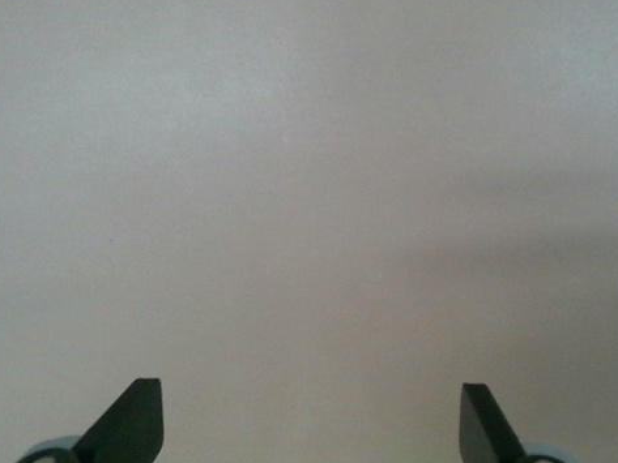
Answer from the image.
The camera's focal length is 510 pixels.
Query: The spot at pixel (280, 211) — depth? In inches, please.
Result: 25.5 in
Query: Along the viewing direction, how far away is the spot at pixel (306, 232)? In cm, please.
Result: 64.8 cm
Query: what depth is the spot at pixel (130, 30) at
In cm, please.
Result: 62.1 cm
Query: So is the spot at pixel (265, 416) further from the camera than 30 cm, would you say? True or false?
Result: true
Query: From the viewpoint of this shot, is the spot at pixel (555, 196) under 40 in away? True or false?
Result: true
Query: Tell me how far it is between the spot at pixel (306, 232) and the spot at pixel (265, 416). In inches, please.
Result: 10.4 in
